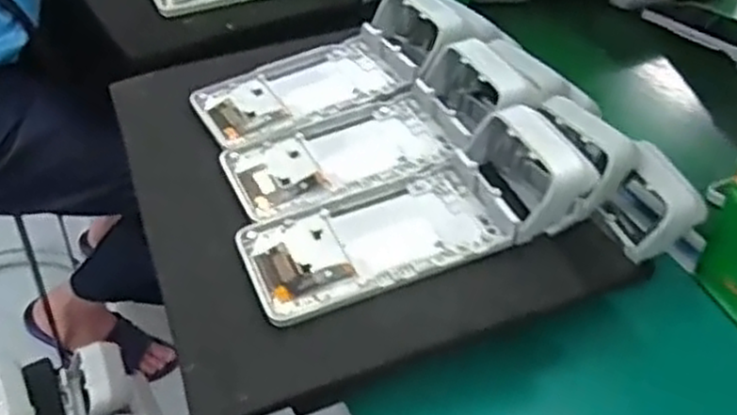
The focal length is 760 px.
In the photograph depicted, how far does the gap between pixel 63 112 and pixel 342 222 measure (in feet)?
1.979

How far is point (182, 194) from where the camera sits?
510 mm

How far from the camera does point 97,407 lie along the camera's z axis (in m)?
0.729

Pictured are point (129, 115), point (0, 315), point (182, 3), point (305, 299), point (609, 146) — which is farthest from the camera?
point (0, 315)

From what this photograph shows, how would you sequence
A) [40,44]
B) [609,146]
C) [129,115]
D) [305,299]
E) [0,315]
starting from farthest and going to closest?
[0,315], [40,44], [129,115], [609,146], [305,299]

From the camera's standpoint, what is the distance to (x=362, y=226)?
497 millimetres

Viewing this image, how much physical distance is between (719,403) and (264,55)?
44.4 cm

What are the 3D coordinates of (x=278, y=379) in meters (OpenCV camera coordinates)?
(-0.051, 0.097, 0.425)

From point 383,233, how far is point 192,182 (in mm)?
140

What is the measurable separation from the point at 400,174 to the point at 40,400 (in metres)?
0.448

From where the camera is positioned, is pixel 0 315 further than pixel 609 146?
Yes

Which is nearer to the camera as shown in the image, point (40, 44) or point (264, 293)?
point (264, 293)

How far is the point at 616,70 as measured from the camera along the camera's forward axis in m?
0.867

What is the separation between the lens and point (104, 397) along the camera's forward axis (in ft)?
2.407

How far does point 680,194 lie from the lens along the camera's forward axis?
529mm

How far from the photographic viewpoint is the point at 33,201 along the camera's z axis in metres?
0.999

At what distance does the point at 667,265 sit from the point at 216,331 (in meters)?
0.352

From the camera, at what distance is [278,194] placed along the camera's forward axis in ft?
1.685

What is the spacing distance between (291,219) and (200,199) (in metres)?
0.065

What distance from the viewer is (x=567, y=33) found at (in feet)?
2.950

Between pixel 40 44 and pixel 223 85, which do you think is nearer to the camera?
pixel 223 85

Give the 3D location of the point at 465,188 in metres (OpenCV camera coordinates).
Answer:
(0.066, -0.013, 0.516)

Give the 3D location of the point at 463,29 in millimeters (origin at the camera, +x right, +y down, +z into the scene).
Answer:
(76, -141, 602)
